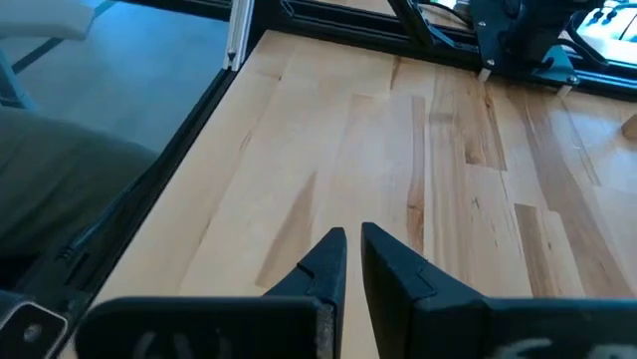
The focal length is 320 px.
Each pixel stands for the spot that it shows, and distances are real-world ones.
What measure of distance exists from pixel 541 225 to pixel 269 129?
0.913 ft

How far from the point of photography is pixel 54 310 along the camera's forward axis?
18.6 centimetres

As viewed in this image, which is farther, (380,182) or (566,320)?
(380,182)

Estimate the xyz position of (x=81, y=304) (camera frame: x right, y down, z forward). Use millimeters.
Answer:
(-163, 83, 213)

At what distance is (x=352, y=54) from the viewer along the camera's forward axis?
43.7 centimetres

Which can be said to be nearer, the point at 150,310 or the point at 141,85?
the point at 150,310

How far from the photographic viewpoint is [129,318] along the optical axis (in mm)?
35

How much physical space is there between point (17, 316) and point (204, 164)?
0.164 meters

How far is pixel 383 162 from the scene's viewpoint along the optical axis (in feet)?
1.060

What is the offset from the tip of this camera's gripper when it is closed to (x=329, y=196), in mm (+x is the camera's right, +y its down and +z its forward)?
(-5, -3, 182)

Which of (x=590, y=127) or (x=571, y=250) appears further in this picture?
(x=590, y=127)

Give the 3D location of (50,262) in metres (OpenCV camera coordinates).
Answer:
(-0.168, 0.051, 0.195)

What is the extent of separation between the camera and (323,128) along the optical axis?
343mm

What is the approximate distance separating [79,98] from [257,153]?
5.054ft

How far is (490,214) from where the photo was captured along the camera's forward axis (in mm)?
297

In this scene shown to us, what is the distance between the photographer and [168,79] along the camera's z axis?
155.1cm

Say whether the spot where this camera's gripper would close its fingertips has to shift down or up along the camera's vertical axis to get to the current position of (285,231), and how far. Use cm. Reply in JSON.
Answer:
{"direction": "down", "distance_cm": 2.4}

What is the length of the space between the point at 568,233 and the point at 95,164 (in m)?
0.614

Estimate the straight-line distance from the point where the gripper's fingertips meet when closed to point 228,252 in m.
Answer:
0.167

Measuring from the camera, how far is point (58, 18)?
511 mm

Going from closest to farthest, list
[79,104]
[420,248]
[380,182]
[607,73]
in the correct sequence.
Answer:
1. [420,248]
2. [380,182]
3. [607,73]
4. [79,104]

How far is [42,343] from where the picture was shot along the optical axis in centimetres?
18.2

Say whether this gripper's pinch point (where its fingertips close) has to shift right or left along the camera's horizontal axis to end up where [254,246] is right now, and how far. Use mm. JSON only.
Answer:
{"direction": "left", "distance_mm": 66}

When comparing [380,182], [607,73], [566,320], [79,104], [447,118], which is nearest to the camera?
[566,320]

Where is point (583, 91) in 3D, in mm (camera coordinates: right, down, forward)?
(354, -120, 434)

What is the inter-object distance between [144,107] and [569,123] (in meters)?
1.521

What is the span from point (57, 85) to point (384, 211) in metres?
1.790
